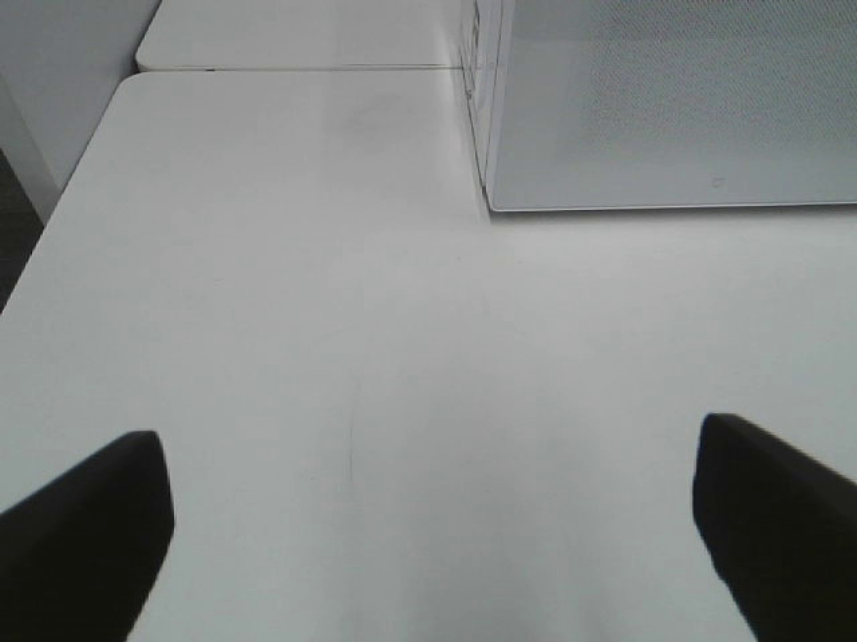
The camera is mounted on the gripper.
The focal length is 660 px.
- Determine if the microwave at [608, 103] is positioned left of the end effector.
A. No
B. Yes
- A.
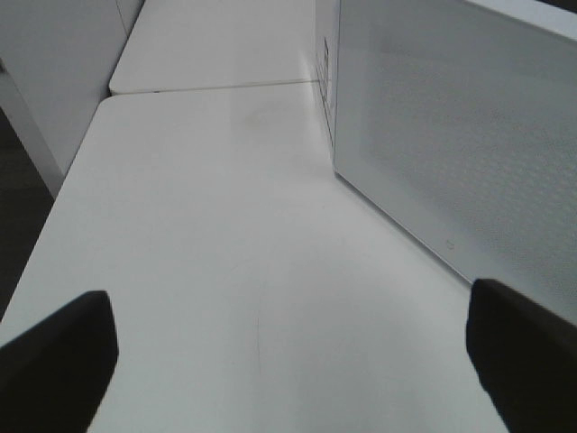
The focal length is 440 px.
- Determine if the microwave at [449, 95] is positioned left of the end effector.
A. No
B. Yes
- A.
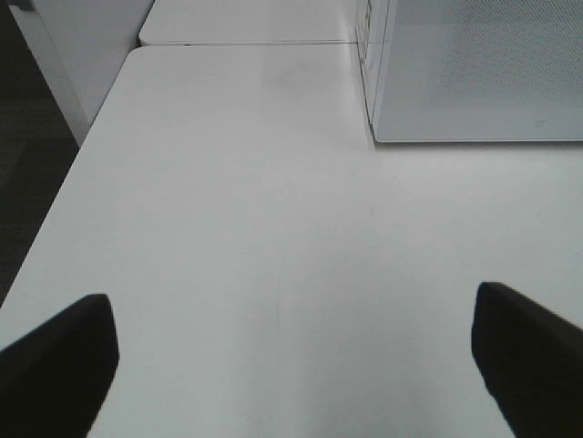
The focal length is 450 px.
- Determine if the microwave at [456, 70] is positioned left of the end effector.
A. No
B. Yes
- A.
